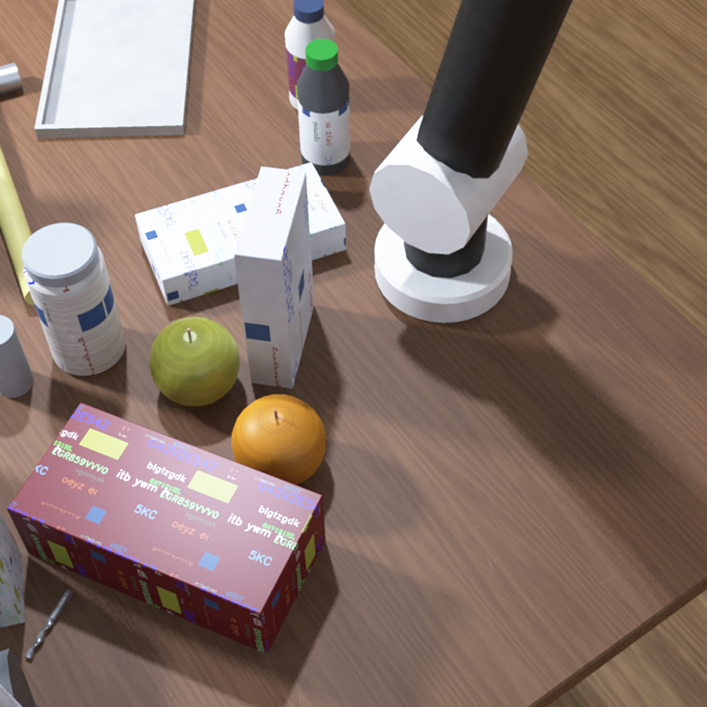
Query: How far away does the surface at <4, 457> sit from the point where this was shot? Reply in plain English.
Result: I'd say 103 cm.
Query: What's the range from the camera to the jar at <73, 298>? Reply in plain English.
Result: The camera is 99 cm from the jar at <73, 298>.
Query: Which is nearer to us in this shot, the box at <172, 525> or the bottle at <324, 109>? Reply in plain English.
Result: The nearer one is the box.
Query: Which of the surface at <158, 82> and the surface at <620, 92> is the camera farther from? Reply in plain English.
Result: The surface at <620, 92>.
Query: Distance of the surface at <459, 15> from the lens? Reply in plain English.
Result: Roughly 88 cm.
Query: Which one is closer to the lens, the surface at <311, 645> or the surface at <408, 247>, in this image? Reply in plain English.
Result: The surface at <311, 645> is nearer the lens.
